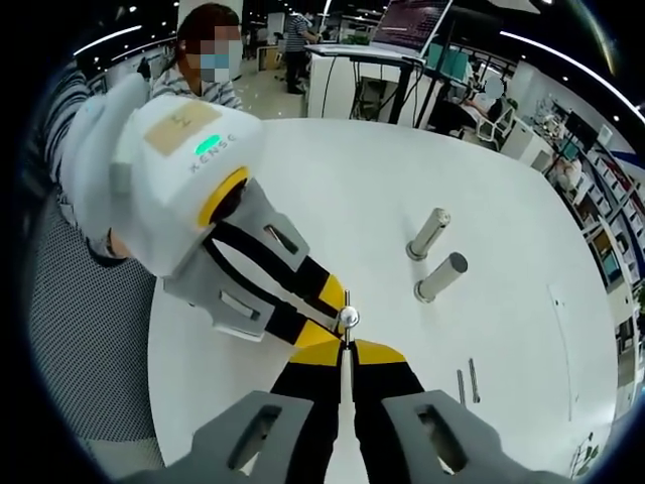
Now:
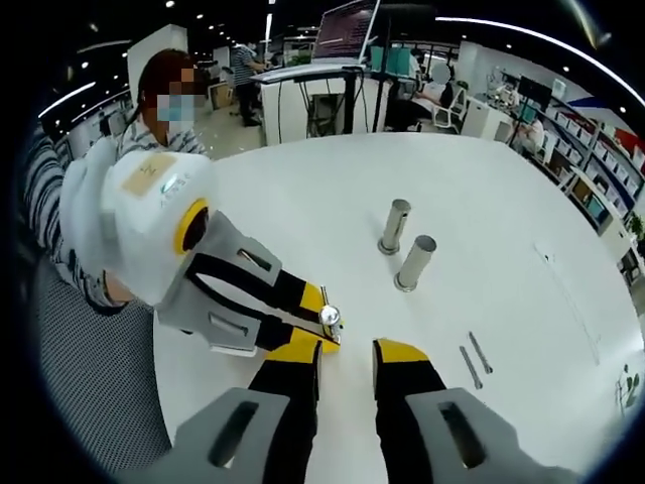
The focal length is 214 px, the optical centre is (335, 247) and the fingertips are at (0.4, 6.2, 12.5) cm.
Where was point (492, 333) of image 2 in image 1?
[489, 364]
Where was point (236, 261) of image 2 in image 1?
[261, 238]
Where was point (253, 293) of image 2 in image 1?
[273, 275]
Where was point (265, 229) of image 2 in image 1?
[294, 203]
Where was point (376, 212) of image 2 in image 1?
[411, 213]
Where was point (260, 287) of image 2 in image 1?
[282, 271]
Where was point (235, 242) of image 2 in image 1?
[264, 216]
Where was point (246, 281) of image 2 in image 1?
[268, 262]
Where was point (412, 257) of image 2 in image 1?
[440, 272]
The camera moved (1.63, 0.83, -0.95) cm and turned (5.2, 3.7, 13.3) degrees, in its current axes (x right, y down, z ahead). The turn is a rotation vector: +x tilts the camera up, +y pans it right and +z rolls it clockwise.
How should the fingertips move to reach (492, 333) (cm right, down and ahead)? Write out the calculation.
Same point in image 1: (489, 364)
Lens distortion: too large to triangulate
Depth by eye ≈ 17.2 cm
Right of the camera ≈ 17.1 cm
Down from the camera ≈ 9.3 cm
Offset = (right, down, depth) − fingertips = (17.1, 9.3, 17.2) − (0.4, 6.2, 12.5) = (16.7, 3.1, 4.7) cm
Between the fingers? no
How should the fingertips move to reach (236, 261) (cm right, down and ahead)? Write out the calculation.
Same point in image 1: (261, 238)
Lens distortion: small
With the camera's turn undone = (261, 238) rotated by (-5.2, -3.7, -13.3) degrees = (247, 277)
Shift in y = 277 − 261 = 16 px
Pixels from centre = 277 − 247 = 30 px
Depth = (focal length × move down − pixels from centre × move ahead) ÷ shift = (214 × 0.83 − 30 × (-0.95)) ÷ 16 = (177.62 − (-28.5)) ÷ 16 = 206.12 ÷ 16 = 12.9 cm
Right of the camera ≈ -6.5 cm
Down from the camera ≈ 0.9 cm
Offset = (right, down, depth) − fingertips = (-6.5, 0.9, 12.9) − (0.4, 6.2, 12.5) = (-6.9, -5.3, 0.4) cm
Between the fingers? no
